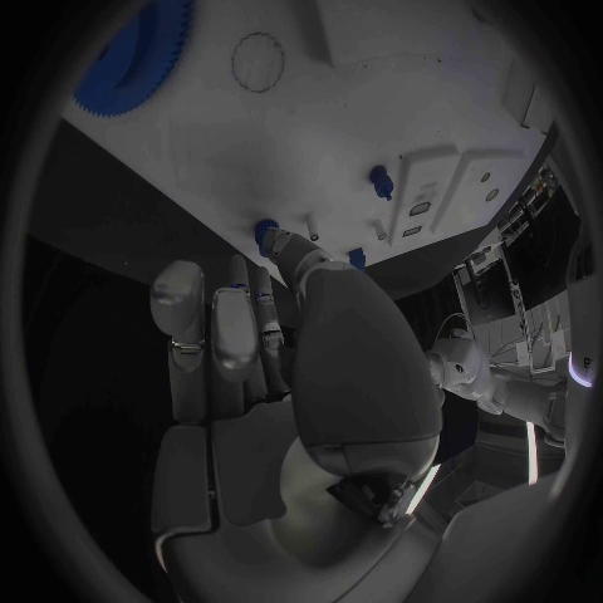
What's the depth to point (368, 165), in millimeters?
102 mm.

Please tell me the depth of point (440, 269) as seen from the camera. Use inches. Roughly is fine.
14 in.

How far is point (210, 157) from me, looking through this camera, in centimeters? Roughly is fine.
8 cm.

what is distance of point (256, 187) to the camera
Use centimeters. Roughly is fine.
11 cm.

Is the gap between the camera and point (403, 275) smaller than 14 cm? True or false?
False.

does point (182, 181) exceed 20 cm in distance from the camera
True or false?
False.

